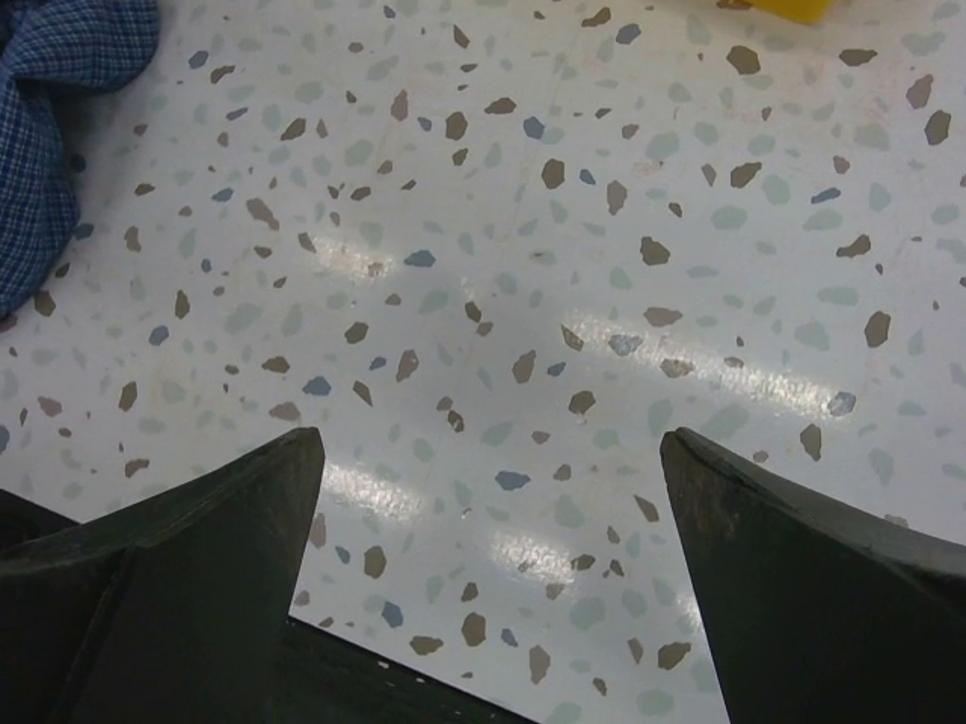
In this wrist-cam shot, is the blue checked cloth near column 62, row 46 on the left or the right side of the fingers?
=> left
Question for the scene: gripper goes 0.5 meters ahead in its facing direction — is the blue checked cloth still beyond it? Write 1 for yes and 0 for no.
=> 0
